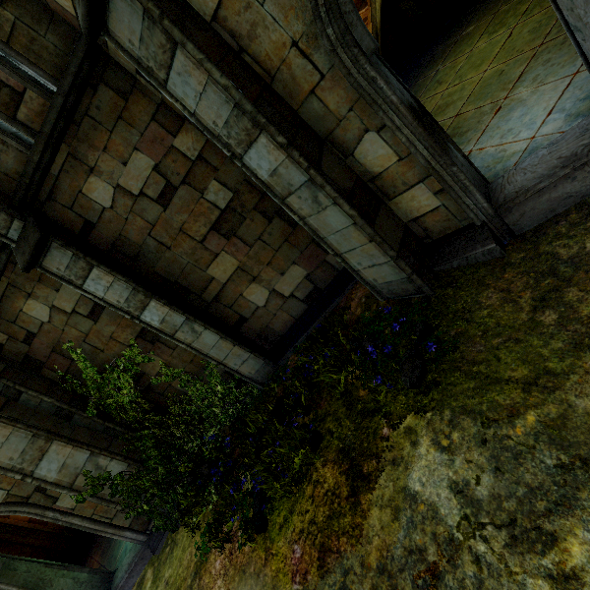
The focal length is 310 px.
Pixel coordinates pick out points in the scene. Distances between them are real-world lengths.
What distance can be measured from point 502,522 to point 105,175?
7.10m

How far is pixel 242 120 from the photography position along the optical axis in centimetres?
364

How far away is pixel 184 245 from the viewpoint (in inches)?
243

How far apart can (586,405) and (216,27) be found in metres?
5.26

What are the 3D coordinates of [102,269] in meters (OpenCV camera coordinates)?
(-3.54, -0.47, 5.73)

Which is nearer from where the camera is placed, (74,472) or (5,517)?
(74,472)

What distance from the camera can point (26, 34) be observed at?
4.56 m

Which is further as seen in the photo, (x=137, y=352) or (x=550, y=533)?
(x=137, y=352)

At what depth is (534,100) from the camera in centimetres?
501

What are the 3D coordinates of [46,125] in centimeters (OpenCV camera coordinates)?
(-401, -275, 498)

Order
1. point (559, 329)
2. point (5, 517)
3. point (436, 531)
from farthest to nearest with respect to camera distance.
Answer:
point (5, 517), point (559, 329), point (436, 531)

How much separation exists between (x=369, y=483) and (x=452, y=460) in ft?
3.63

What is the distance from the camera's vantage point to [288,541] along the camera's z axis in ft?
14.5

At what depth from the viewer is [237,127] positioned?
12.3 ft

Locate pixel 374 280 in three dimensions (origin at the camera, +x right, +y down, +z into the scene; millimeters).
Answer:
(1261, -240, 5044)

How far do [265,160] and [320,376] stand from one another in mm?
3466

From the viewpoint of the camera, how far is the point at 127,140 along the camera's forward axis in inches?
208

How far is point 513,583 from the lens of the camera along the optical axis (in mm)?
2484

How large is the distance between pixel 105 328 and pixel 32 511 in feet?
13.6

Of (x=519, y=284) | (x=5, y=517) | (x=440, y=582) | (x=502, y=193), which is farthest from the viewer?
(x=5, y=517)

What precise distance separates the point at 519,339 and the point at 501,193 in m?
2.05

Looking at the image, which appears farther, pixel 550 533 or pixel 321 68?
pixel 321 68

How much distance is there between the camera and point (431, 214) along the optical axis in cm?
448
